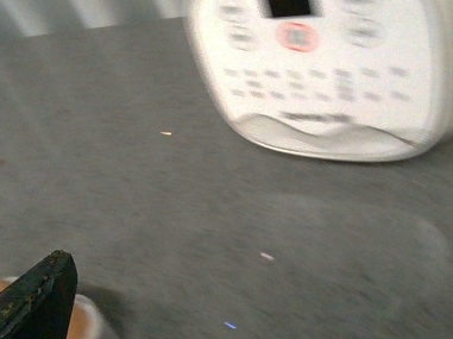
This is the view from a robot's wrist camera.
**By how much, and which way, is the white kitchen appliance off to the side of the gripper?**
5.8 centimetres right

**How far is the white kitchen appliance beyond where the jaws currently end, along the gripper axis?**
approximately 17.1 centimetres

